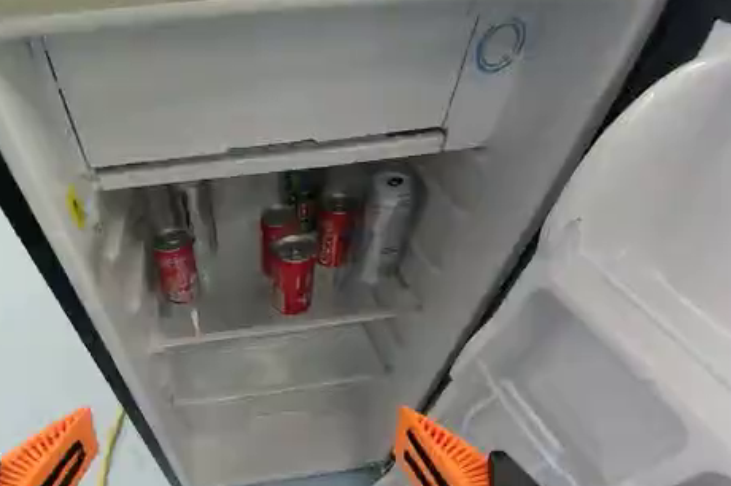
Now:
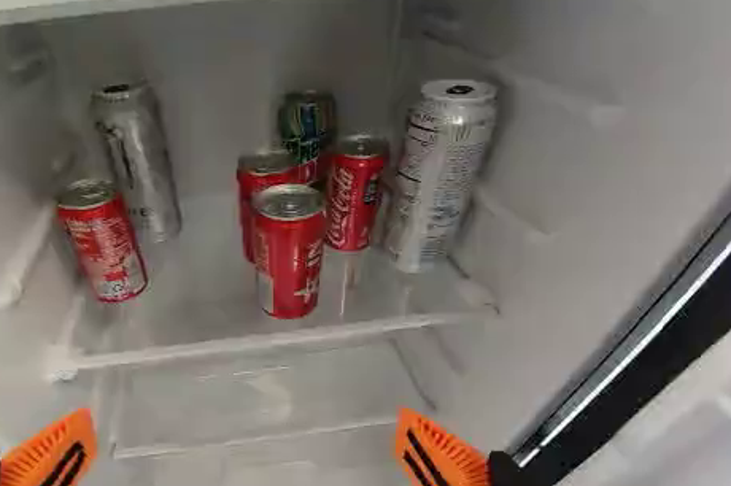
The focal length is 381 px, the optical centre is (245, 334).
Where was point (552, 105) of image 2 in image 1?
[442, 200]
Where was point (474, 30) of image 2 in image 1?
hidden
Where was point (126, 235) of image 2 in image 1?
[191, 265]
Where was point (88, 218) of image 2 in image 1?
[171, 256]
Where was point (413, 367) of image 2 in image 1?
[377, 343]
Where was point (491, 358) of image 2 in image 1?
[418, 338]
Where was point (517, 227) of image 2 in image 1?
[428, 263]
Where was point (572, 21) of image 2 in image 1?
[451, 158]
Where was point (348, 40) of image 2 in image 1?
hidden
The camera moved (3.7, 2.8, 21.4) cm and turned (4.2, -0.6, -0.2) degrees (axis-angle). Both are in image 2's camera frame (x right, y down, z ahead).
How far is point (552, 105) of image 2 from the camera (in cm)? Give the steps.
In image 1: (442, 200)
Lens distortion: small
Corrected for the turn = (442, 200) rotated by (-4.2, 0.6, 0.2) degrees = (443, 231)
Shift in y = 231 - 105 = 126 px
Pixels from centre = 231 - 334 = -103 px
Depth = (focal length * move down - pixels from centre * move ahead) / shift = (381 * 2.8 - (-103) * 21.4) / 126 = (1066.8 - (-2204.2)) / 126 = 3271 / 126 = 26.0 cm
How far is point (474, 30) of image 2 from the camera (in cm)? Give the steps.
In image 1: hidden, so can't triangulate
Estimated depth ~ 30.9 cm
